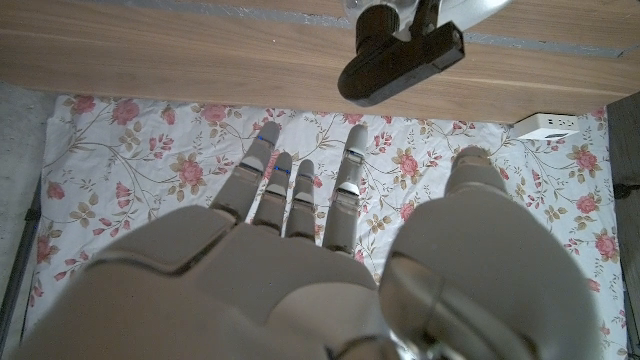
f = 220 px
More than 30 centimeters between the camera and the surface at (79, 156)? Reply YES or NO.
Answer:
YES
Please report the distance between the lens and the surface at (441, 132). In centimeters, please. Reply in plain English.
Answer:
In camera coordinates, the surface at (441, 132) has a depth of 66.9 centimeters.
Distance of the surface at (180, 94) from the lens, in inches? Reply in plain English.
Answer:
Looking through the camera, the surface at (180, 94) is about 20.8 inches away.
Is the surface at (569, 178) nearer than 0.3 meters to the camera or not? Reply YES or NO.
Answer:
NO
